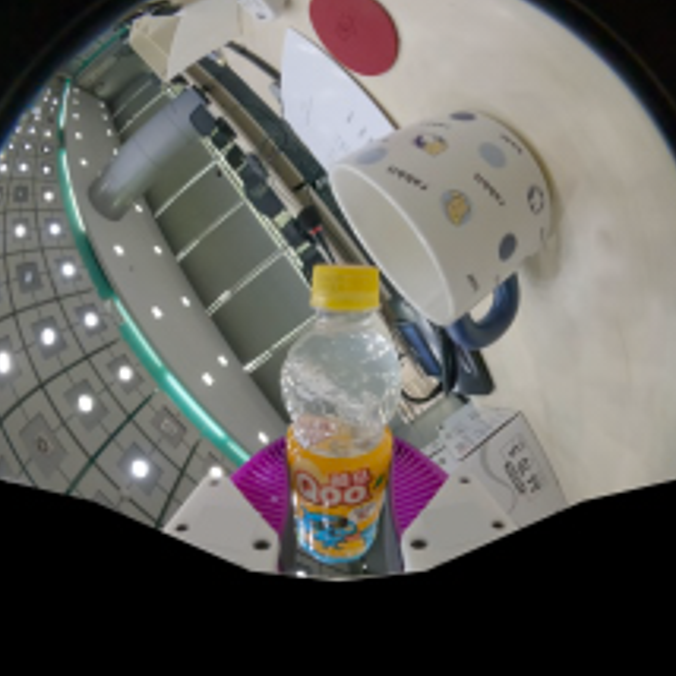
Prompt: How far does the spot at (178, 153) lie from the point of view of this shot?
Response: 2.938 meters.

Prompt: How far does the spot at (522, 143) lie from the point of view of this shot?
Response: 0.076 meters.

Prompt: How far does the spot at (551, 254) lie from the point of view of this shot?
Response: 0.118 meters.

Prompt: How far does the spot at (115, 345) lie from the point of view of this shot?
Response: 2.250 meters.

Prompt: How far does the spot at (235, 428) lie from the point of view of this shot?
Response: 3.480 meters.

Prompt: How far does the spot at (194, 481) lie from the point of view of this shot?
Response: 2.189 meters.

